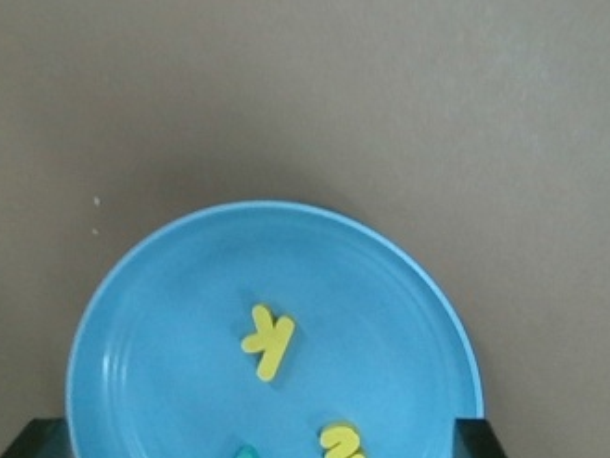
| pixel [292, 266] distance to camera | 35.2 cm. |
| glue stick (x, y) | No glue stick visible. |
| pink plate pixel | Not in view. |
